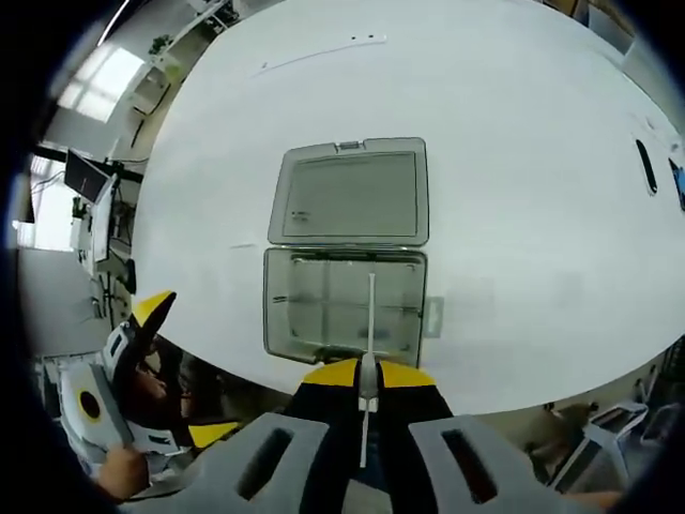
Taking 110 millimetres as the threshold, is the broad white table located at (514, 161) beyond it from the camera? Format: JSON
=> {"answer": true}
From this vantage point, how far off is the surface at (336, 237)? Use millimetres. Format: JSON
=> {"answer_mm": 224}
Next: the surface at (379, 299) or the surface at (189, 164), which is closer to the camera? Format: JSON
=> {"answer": "surface at (379, 299)"}
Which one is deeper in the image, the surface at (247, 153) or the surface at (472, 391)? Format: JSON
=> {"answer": "surface at (247, 153)"}
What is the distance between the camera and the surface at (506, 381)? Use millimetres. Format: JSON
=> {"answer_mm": 198}
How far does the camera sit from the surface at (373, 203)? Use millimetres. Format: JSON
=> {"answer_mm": 224}
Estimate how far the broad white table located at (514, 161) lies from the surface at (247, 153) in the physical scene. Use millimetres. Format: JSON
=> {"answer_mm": 380}
